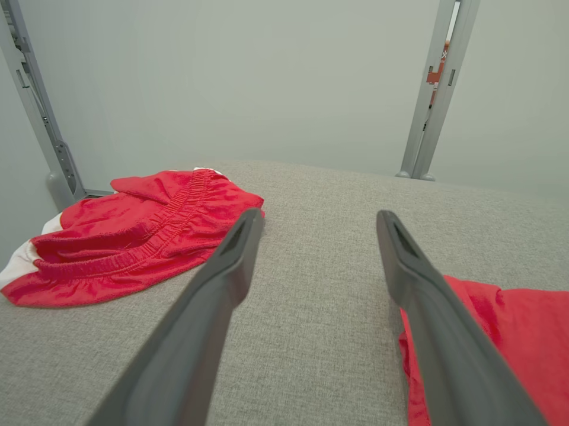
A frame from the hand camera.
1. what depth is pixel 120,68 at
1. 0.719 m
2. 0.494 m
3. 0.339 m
1.
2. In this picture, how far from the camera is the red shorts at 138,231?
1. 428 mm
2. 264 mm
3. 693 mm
2.
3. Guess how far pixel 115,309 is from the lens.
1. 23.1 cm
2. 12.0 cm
1.
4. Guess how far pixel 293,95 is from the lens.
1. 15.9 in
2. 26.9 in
2.
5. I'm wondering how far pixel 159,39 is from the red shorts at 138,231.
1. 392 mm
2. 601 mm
2.
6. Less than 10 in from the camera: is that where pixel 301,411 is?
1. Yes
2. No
1.
